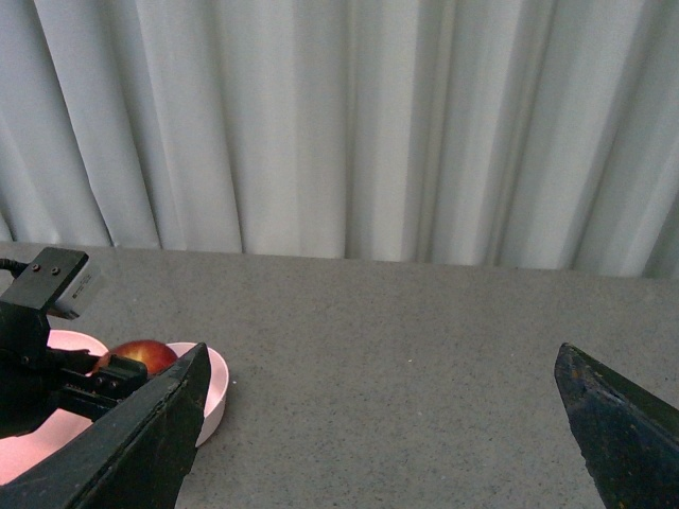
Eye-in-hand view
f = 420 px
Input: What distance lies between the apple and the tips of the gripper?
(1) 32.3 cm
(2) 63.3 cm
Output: (1) 32.3 cm
